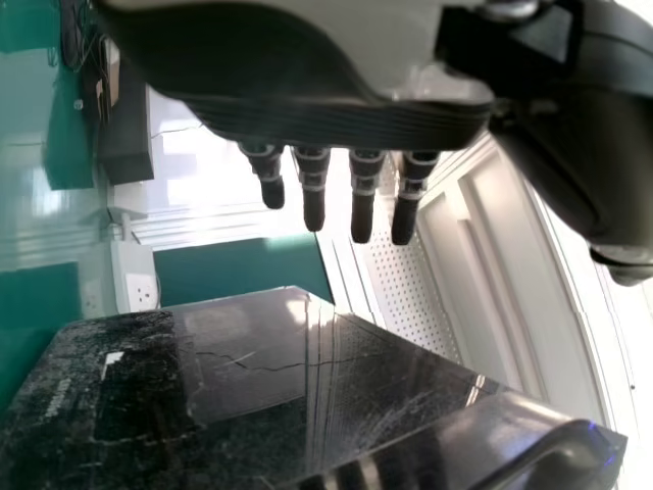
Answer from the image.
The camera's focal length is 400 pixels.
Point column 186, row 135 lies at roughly 113.5 centimetres from the camera.
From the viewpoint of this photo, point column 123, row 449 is 15.9 centimetres away.
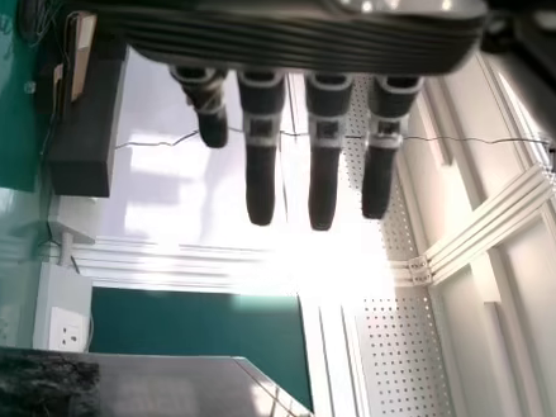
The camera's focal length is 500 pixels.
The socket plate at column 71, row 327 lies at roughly 93.8 centimetres from the camera.
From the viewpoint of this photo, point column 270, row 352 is 104.6 centimetres away.
